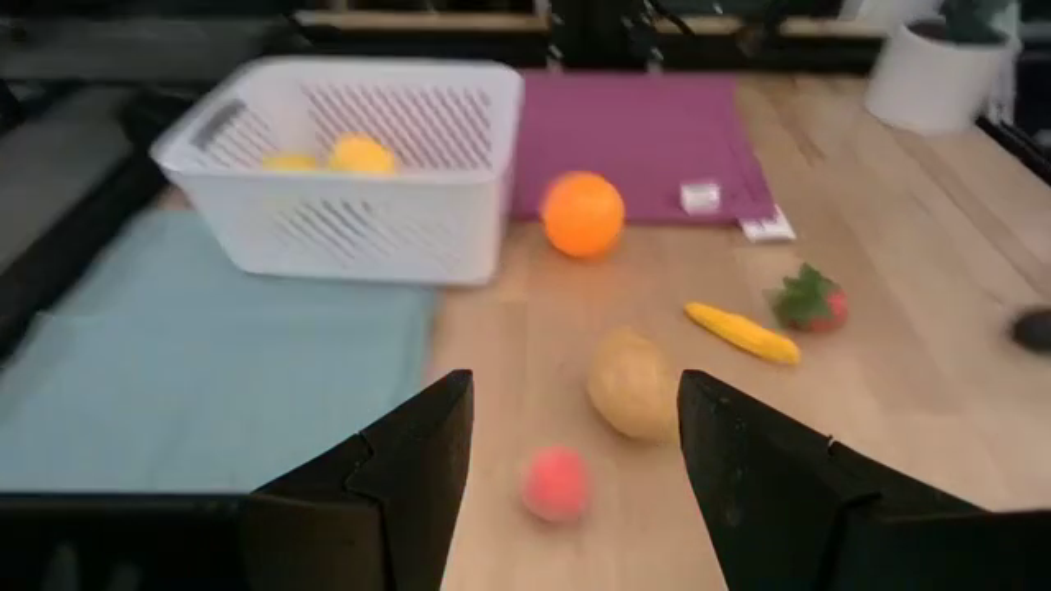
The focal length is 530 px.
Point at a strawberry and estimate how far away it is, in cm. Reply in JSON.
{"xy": [812, 297], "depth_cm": 29.7}
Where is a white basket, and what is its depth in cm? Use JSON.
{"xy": [406, 227], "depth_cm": 29.9}
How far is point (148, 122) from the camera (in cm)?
45.7
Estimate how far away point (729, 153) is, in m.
0.44
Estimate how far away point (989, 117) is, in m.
0.49
